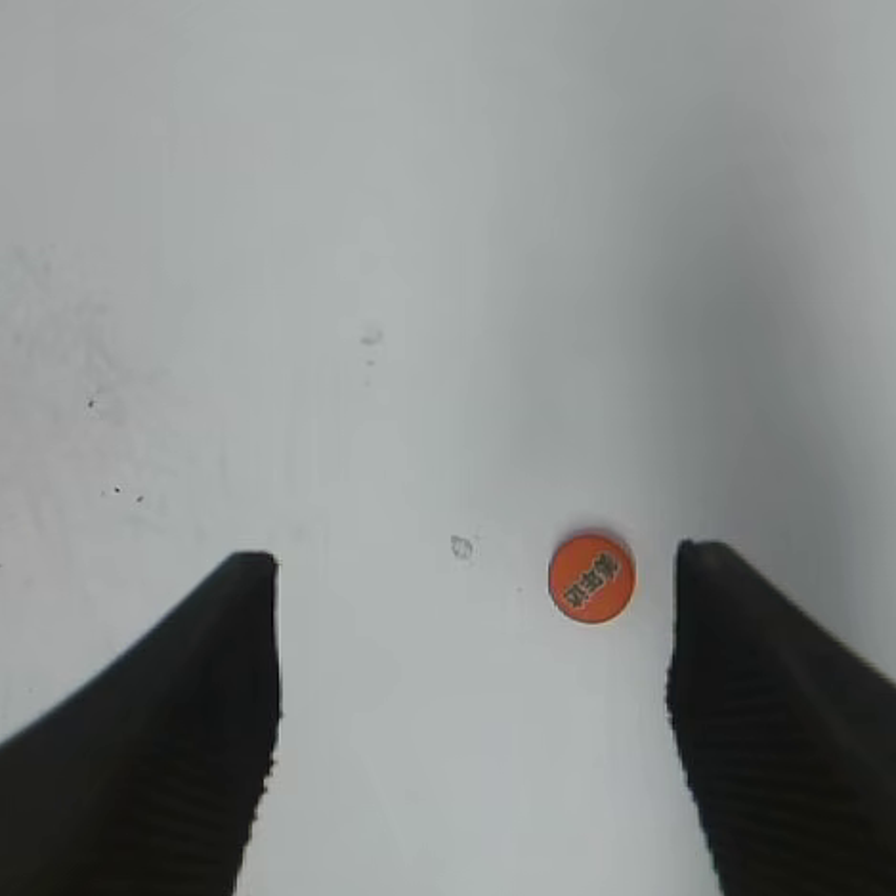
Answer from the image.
What would you say the width of the cap located at (591, 579) is (centimeters)? Just the number.
Answer:
2.9
